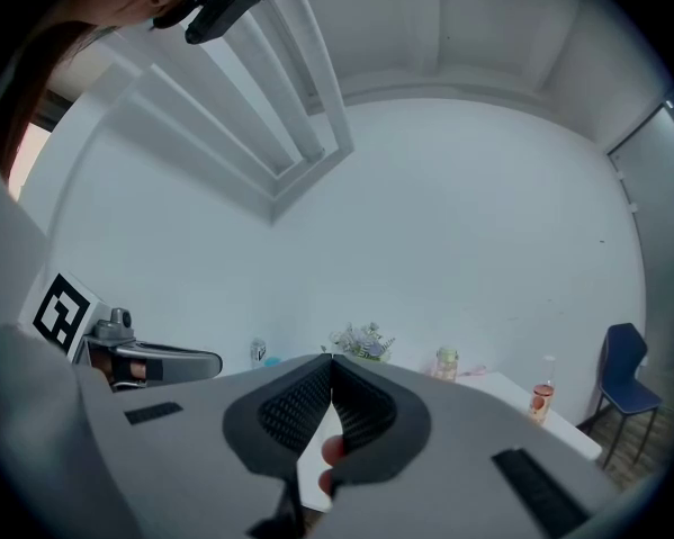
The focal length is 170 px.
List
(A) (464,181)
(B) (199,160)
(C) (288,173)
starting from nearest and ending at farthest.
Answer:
(B) (199,160) < (A) (464,181) < (C) (288,173)

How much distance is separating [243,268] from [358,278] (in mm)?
563

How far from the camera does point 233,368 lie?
2.054 feet

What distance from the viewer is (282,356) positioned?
33.61 inches

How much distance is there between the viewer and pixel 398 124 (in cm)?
87.7

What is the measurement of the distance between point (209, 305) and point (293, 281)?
0.429 metres

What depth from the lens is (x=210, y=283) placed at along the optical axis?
1.937 ft

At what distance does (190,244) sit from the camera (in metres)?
0.512

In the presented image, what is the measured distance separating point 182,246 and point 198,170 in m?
0.329

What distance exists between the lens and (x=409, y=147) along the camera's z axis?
2.742 feet

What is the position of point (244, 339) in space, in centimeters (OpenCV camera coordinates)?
(-44.5, 33.6, 72.5)

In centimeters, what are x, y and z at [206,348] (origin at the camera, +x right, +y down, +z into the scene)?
(-50.6, 30.4, 52.5)

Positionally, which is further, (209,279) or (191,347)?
(209,279)

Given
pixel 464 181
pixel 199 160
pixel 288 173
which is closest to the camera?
pixel 199 160

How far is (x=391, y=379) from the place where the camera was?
69 millimetres

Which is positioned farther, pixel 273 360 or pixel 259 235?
pixel 259 235

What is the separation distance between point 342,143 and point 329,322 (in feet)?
3.281

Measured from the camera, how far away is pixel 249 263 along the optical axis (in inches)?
31.83

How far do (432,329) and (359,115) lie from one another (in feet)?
4.672

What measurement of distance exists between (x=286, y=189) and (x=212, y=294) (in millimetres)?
768

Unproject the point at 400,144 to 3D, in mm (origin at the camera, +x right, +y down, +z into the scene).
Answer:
(376, -747, 853)

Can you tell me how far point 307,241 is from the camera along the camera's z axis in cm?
91.3
